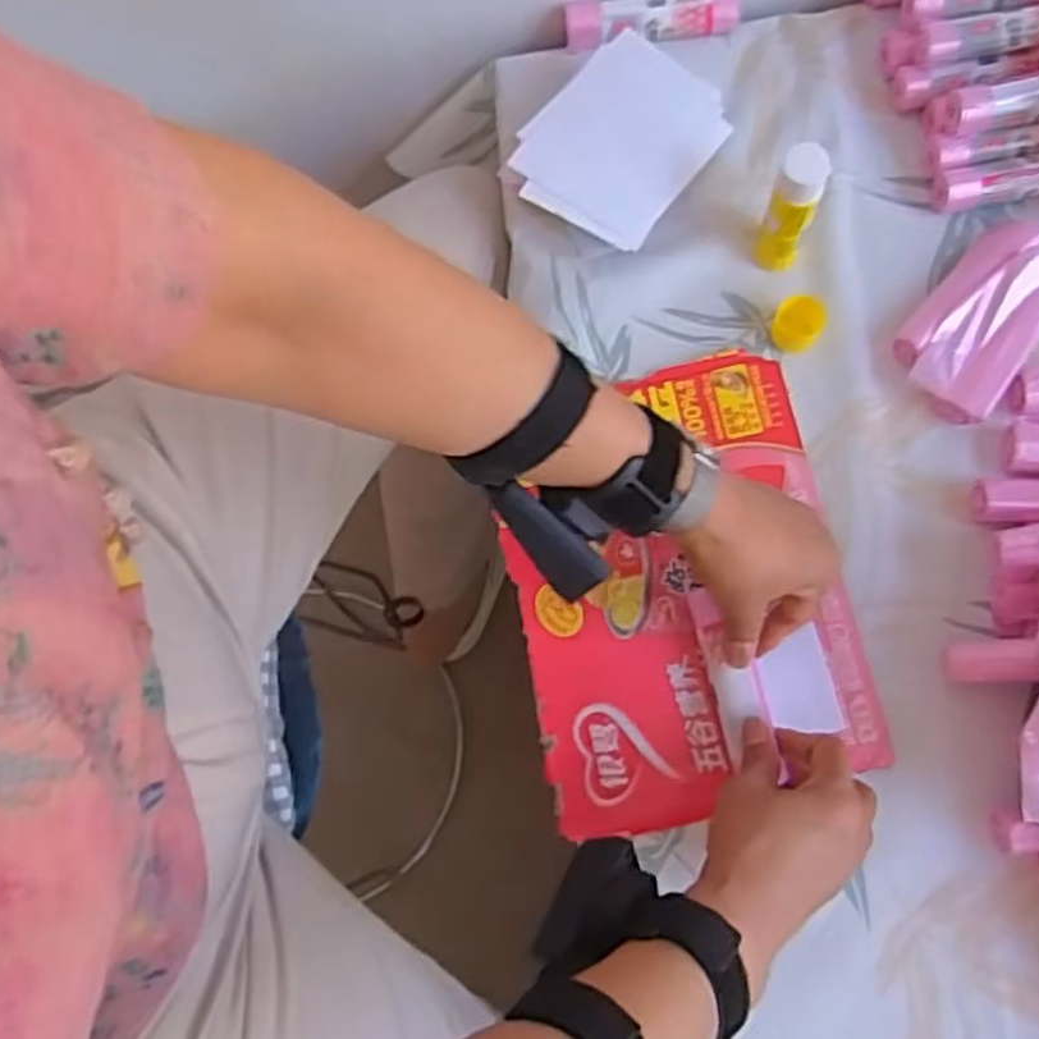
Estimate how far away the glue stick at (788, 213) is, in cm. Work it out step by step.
Opposite edges: (815, 142), (769, 270)
Actual span ≈ 8.6 cm
Apparent span = √((815 - 769)² + (270 - 142)²) = 136 px
Focal length ≈ 920 px
Distance = focal length · actual span / apparent span = 920 · 8.6 / 136 = 58.2 cm
